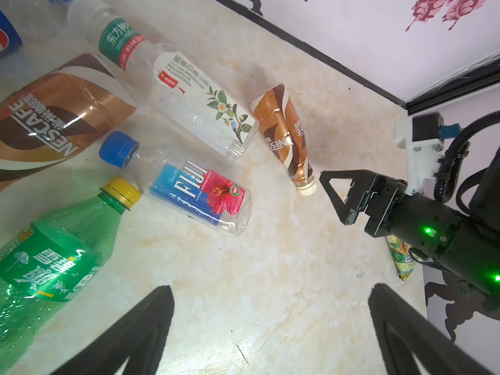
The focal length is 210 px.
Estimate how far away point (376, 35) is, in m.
0.451
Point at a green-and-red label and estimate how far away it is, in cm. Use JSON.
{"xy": [119, 39], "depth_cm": 20.5}
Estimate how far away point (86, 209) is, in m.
0.181
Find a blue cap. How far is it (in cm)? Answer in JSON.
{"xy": [119, 145], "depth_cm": 20.0}
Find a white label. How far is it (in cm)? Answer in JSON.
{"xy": [213, 110], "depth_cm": 23.5}
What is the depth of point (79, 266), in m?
0.165
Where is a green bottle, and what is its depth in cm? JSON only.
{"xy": [44, 266], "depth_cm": 15.1}
